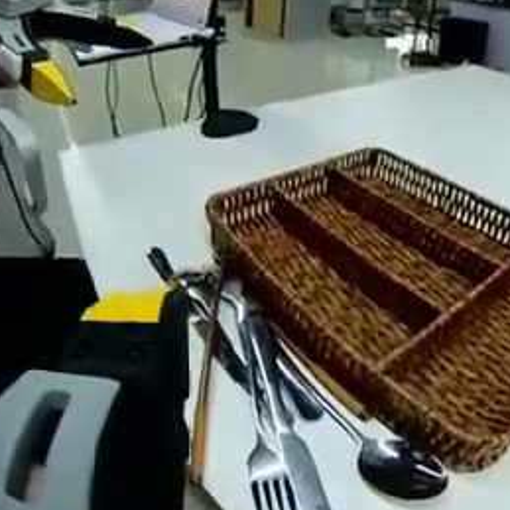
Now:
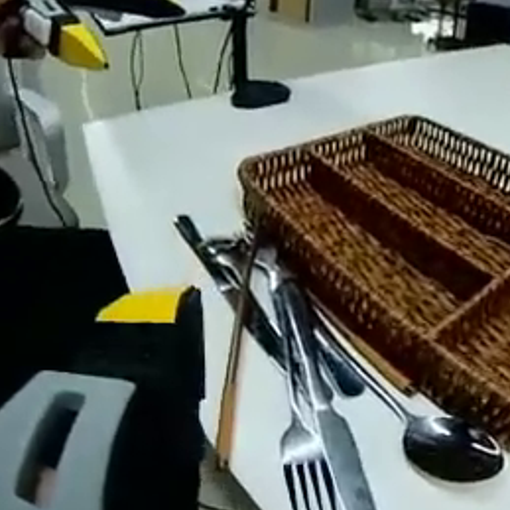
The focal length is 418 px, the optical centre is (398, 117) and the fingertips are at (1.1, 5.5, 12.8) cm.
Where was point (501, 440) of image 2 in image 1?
[447, 461]
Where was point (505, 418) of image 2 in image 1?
[448, 443]
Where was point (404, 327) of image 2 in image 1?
[355, 360]
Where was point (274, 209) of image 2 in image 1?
[238, 245]
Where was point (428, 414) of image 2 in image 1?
[379, 437]
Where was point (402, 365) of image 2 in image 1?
[356, 392]
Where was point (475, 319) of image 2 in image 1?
[425, 351]
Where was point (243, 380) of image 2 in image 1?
[213, 404]
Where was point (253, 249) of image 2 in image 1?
[220, 281]
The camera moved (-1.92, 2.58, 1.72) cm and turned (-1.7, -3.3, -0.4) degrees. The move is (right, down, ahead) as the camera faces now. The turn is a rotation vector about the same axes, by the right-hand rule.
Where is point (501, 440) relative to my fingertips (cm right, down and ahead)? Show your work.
Match in image 1: (447, 461)
Lens distortion: too large to triangulate
Estimated depth ≈ 18.6 cm
Right of the camera ≈ 6.1 cm
Down from the camera ≈ 19.1 cm
From the fingertips = (right, down, depth) - fingertips = (6.1, 19.1, 18.6) - (1.1, 5.5, 12.8) = (5.0, 13.6, 5.8) cm
Between the fingers? no
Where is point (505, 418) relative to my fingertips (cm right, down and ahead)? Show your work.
Match in image 1: (448, 443)
Lens distortion: too large to triangulate
Estimated depth ≈ 18.2 cm
Right of the camera ≈ 5.9 cm
Down from the camera ≈ 16.8 cm
From the fingertips = (right, down, depth) - fingertips = (5.9, 16.8, 18.2) - (1.1, 5.5, 12.8) = (4.8, 11.3, 5.4) cm
Between the fingers? no
